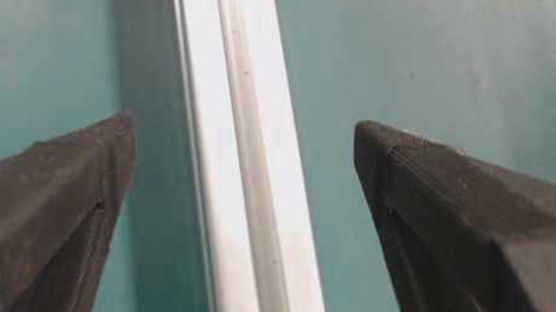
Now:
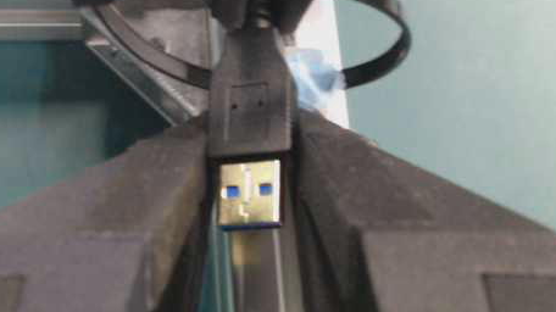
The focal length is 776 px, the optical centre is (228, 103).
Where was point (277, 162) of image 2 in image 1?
out of view
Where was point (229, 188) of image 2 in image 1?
out of view
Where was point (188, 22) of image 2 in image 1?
out of view
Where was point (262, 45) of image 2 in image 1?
out of view
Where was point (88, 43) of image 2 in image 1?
out of view
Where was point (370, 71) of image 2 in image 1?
out of view
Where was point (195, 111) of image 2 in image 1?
out of view
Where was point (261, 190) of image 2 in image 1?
out of view
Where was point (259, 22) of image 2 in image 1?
out of view
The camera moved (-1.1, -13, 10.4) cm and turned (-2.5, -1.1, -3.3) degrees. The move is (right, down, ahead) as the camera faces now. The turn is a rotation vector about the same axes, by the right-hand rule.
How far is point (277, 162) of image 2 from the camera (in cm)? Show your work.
Match in image 1: out of view, so can't triangulate
Depth: about 12.0 cm
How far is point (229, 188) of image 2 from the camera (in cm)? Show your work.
Match in image 1: out of view, so can't triangulate
Depth: about 12.0 cm
